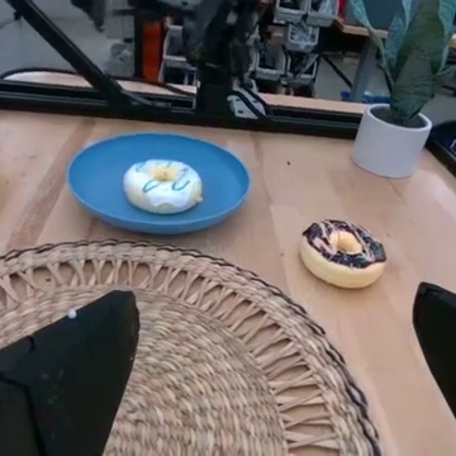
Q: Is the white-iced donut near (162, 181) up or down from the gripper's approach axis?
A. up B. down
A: B. down
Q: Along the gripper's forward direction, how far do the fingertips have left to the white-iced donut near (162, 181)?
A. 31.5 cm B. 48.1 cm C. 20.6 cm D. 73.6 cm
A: A. 31.5 cm
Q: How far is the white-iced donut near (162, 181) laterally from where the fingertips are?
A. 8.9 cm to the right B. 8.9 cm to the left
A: B. 8.9 cm to the left
